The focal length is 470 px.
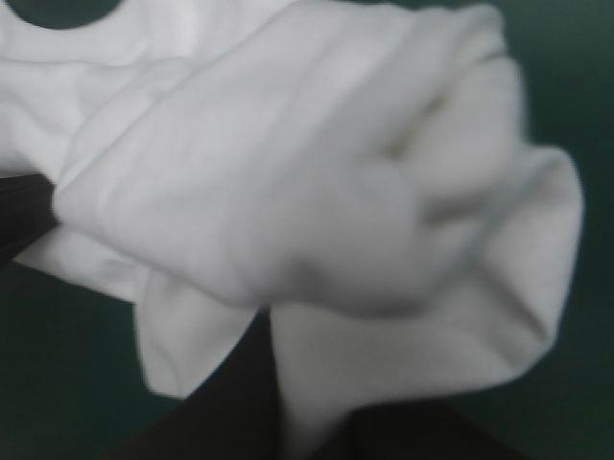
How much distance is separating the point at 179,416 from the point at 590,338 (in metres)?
0.12

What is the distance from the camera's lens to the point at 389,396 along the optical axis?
0.08 m

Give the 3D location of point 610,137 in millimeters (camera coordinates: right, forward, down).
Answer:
(76, 119, -18)

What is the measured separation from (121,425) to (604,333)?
255 mm

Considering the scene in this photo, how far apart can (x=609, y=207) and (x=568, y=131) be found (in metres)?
0.02

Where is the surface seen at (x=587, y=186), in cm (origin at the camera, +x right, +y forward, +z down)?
(7.3, 12.5, -0.6)

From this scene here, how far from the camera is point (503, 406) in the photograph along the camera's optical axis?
0.497 ft

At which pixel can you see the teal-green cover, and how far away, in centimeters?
(58,382), 30.2 centimeters

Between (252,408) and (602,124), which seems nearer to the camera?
(252,408)

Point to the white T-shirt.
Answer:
[317,192]

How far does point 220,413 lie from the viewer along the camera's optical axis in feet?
0.23

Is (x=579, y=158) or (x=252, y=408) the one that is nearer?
(x=252, y=408)

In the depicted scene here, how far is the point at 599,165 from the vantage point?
0.401ft

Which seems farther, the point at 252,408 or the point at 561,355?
the point at 561,355

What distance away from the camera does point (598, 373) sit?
0.442 ft

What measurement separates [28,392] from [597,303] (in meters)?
0.34

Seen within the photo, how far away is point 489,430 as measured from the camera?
156 mm

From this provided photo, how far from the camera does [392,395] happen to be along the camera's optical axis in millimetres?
77

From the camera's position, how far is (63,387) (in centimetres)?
30.0
